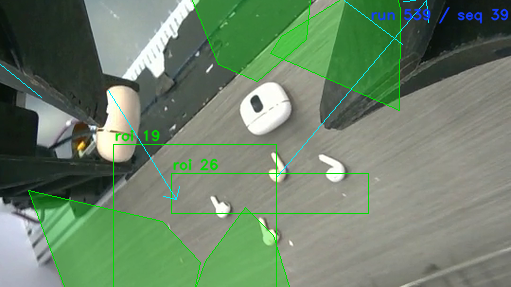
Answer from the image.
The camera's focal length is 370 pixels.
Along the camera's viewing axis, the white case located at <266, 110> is 372 mm out.
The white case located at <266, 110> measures 53 mm across.
